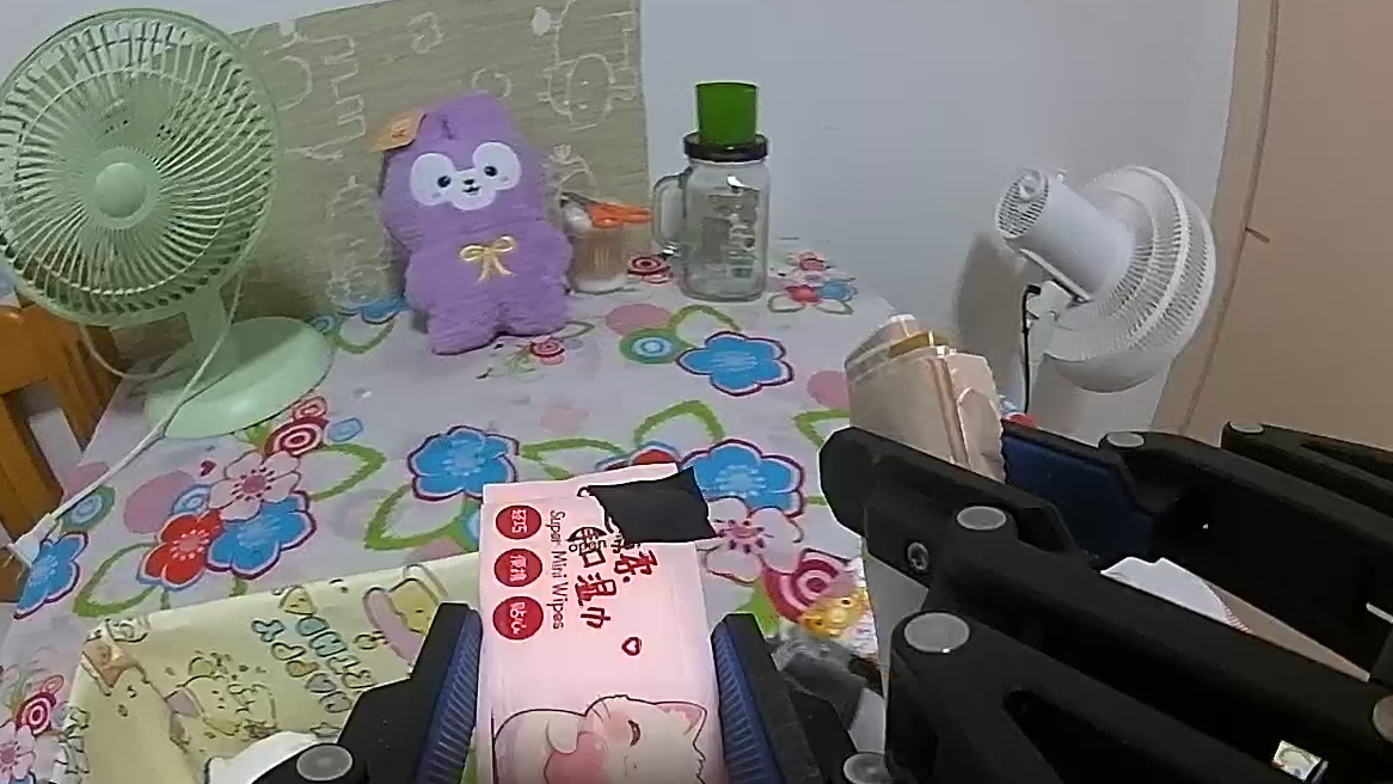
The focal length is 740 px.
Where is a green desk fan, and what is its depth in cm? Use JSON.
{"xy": [129, 175], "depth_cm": 36.5}
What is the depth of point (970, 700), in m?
0.06
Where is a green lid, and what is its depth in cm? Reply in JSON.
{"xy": [725, 115], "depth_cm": 55.7}
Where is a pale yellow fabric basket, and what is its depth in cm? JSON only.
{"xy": [201, 679], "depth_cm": 25.2}
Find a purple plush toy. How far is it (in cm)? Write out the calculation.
Location: (476, 222)
Edge pixels: (396, 245), (548, 203)
Size in pixels = sqrt((548 - 396)^2 + (245 - 203)^2) = 158 px
True size ≈ 13.2 cm
Distance from the camera = focal length * true size / size in pixels = 740 * 13.2 / 158 = 61.8 cm
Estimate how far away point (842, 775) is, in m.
0.07
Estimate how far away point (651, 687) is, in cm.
11.5
